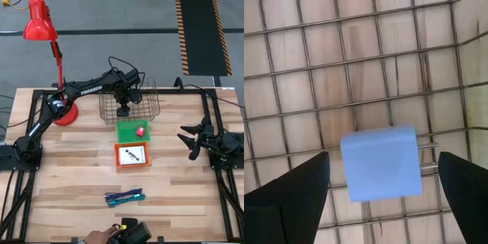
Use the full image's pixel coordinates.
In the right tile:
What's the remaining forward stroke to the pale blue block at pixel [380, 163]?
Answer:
1.6 cm.
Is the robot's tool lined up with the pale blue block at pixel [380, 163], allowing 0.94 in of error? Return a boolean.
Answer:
True
